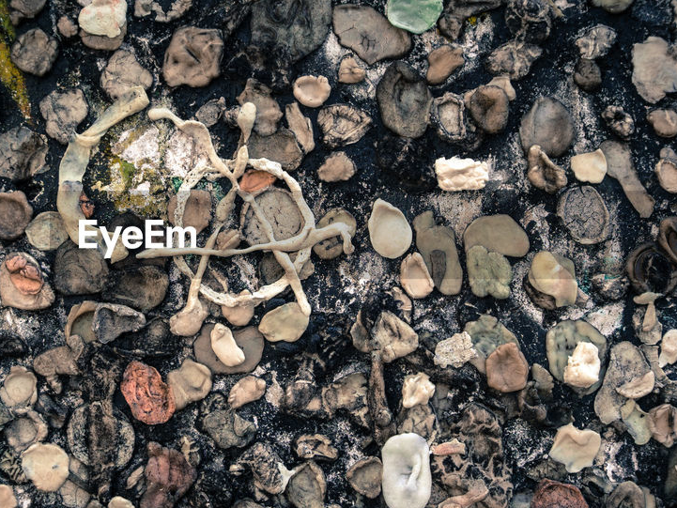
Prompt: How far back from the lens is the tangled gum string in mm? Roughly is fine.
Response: 342 mm.

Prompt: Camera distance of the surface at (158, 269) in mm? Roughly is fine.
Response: 344 mm.

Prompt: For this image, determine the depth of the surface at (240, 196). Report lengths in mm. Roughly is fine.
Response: 342 mm.

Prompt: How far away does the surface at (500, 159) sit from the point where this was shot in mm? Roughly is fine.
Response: 341 mm.

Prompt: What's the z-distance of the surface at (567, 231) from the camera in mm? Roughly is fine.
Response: 339 mm.

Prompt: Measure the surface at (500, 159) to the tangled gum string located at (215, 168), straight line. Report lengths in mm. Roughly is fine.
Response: 104 mm.

